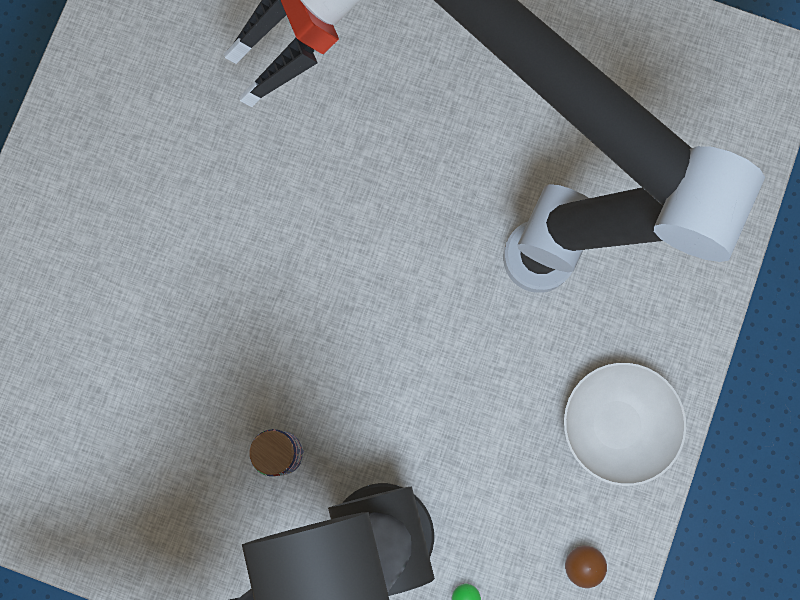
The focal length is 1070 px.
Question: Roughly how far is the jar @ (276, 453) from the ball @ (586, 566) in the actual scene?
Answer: Looks like 44 centimeters.

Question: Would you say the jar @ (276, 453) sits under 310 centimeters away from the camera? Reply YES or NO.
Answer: YES

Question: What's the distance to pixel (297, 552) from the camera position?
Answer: 84 centimeters, roughly.

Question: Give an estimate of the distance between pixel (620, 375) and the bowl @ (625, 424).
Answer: 7 centimeters or so.

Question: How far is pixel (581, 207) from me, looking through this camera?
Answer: The depth is 124 centimeters.

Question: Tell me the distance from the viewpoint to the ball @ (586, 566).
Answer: Depth: 143 centimeters.

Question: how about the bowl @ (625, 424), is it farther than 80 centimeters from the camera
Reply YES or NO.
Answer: YES

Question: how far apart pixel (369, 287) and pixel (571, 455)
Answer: It comes to 37 centimeters.

